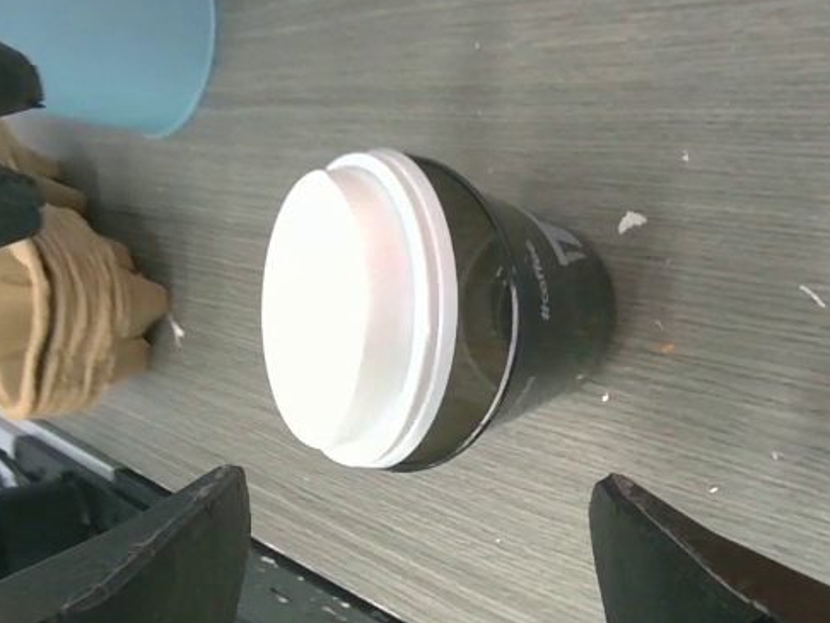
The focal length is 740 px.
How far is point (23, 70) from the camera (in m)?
0.203
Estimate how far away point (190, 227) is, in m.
0.414
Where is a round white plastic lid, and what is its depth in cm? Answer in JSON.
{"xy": [359, 277], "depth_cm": 17.6}
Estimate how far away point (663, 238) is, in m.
0.252
